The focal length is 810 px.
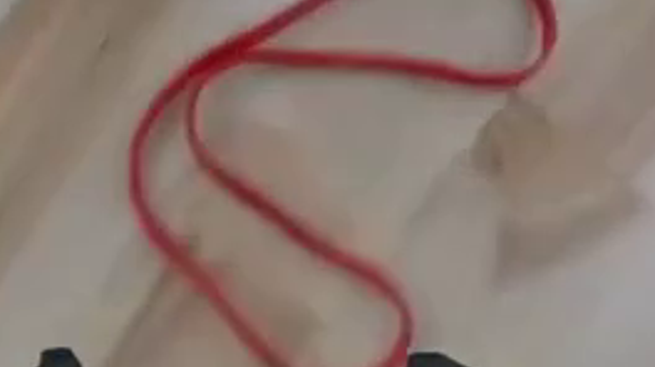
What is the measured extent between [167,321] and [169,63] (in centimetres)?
5.5

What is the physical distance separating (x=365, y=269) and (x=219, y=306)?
0.108ft

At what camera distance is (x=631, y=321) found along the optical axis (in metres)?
0.195

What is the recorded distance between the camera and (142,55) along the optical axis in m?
0.162

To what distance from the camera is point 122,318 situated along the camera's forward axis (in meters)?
0.168

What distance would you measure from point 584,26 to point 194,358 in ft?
0.356

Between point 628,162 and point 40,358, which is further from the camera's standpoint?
point 628,162

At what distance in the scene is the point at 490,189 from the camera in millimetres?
183

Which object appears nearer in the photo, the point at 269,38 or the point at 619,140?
the point at 269,38

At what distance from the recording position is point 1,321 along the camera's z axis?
162mm

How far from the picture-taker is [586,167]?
188 mm

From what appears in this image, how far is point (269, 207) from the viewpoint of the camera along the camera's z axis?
17.2 centimetres

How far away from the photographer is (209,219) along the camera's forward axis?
0.169 m

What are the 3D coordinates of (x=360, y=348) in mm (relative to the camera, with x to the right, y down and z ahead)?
(7, 37, 181)

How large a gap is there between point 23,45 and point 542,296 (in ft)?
0.410

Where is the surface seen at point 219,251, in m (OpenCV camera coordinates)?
(-0.023, 0.015, 0.171)

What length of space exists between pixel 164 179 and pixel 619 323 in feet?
0.354

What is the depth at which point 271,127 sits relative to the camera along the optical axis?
0.170 metres

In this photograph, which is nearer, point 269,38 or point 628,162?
point 269,38

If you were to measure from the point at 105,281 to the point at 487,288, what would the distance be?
0.084m

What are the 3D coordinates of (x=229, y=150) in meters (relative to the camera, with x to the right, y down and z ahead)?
(-0.021, -0.007, 0.169)
